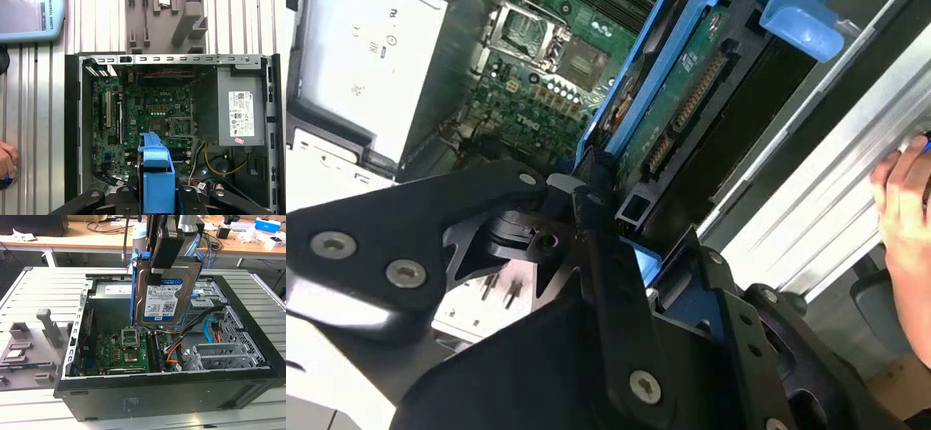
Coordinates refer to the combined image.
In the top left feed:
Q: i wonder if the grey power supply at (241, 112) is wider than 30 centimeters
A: no
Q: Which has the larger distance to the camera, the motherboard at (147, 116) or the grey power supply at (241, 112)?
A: Looks like the motherboard.
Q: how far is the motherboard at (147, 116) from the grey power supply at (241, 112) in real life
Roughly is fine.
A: That's roughly 8 inches.
